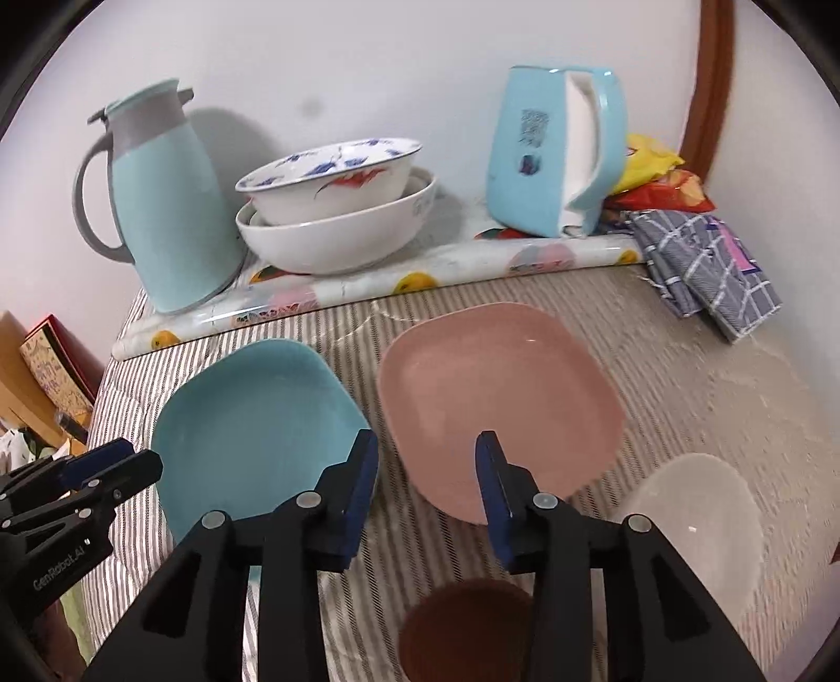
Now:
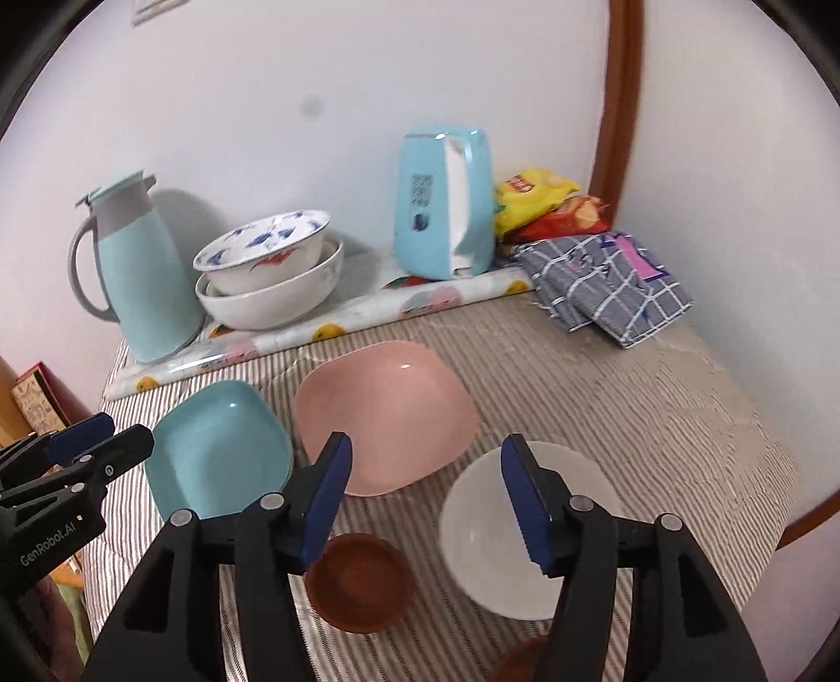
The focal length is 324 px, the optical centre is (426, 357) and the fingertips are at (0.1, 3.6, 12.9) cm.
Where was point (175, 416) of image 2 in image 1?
[199, 383]
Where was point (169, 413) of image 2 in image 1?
[192, 379]
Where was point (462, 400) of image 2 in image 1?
[604, 389]
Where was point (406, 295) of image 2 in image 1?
[512, 247]
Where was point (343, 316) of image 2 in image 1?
[435, 265]
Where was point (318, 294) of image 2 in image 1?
[405, 233]
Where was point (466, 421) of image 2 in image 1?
[612, 420]
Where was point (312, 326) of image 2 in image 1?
[394, 273]
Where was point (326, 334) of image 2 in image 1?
[412, 286]
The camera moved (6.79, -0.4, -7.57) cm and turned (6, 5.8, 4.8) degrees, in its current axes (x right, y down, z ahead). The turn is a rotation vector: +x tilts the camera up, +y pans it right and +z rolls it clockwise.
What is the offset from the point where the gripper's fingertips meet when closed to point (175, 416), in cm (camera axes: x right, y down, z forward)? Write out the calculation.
Same point in image 1: (199, 383)
Lens distortion: too large to triangulate
Estimated depth ~ 23.9 cm
Right of the camera ~ -24.3 cm
Down from the camera ~ 5.7 cm
Offset = (right, down, depth) - fingertips = (-24.3, 5.7, 23.9) - (0.1, 3.6, 12.9) = (-24.4, 2.1, 11.0) cm
If I closed now, would that point be between the fingertips? no
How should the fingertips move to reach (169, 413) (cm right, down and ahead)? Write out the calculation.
Same point in image 1: (192, 379)
Lens distortion: too large to triangulate
Estimated depth ~ 23.5 cm
Right of the camera ~ -24.7 cm
Down from the camera ~ 5.4 cm
Offset = (right, down, depth) - fingertips = (-24.7, 5.4, 23.5) - (0.1, 3.6, 12.9) = (-24.8, 1.8, 10.6) cm
If I closed now, would that point be between the fingertips? no
